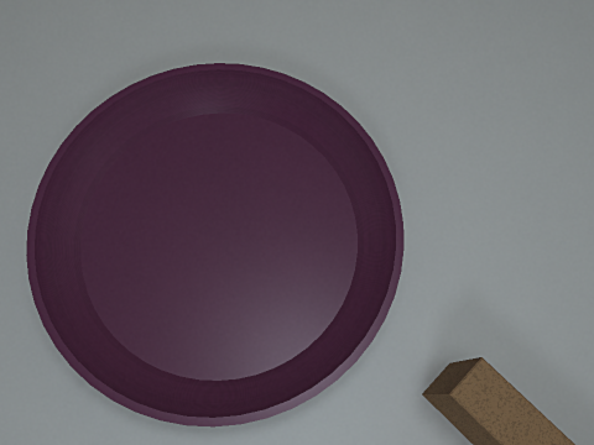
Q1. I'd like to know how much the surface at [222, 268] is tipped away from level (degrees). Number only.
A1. 0

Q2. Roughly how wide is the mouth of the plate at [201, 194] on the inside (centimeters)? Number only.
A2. 20.1

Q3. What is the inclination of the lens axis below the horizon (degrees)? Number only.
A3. 73

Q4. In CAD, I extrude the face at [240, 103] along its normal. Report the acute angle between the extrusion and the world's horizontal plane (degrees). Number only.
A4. 47

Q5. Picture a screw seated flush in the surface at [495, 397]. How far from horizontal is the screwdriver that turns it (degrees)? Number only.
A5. 90

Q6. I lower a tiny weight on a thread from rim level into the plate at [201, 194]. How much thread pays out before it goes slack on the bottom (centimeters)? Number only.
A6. 2.1

